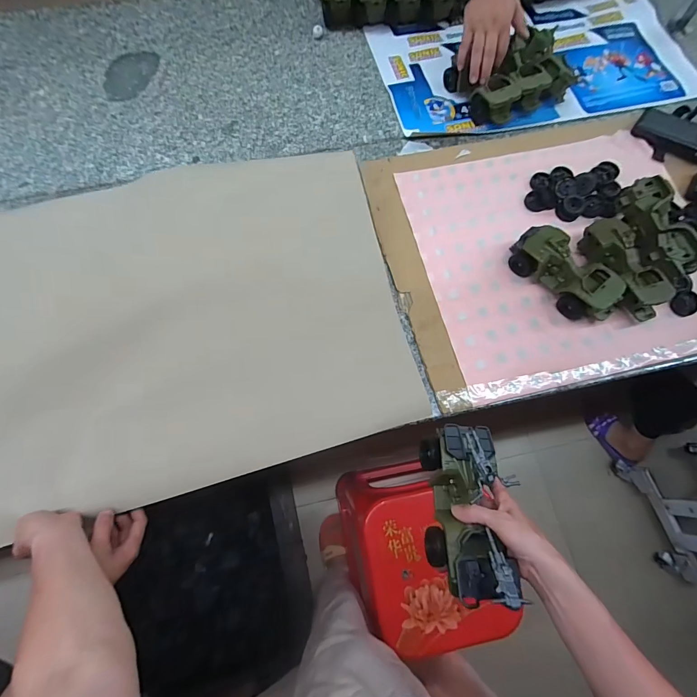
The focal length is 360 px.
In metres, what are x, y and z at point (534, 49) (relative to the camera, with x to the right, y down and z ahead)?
(0.402, -0.644, 0.776)

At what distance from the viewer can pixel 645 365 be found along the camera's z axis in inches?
24.27

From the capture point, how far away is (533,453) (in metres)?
1.251

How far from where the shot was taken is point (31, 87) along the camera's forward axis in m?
0.810

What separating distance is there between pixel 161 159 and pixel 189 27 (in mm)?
395

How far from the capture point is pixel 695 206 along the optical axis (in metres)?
0.709

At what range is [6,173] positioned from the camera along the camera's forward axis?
2.415 feet

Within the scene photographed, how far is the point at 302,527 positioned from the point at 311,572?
129 mm

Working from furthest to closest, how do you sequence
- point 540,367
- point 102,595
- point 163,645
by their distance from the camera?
point 163,645 > point 540,367 > point 102,595

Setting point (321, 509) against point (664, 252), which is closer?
point (664, 252)

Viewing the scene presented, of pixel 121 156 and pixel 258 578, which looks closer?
pixel 121 156

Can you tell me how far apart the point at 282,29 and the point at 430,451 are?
1027mm

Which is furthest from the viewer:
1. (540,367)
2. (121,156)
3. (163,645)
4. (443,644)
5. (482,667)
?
(482,667)

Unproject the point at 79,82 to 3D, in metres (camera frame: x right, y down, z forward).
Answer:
(-0.609, -0.604, 0.816)

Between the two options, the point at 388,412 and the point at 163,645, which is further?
the point at 163,645

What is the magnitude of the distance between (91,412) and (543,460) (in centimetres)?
130.6

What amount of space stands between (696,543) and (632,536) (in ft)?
0.479

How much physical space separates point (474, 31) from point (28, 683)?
1081 millimetres

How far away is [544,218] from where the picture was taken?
2.304ft

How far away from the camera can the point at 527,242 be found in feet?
2.017

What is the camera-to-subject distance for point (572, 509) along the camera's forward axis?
1188 millimetres

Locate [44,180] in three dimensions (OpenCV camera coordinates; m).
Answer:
(-0.619, -0.342, 0.734)

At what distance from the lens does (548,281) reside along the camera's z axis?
25.14 inches
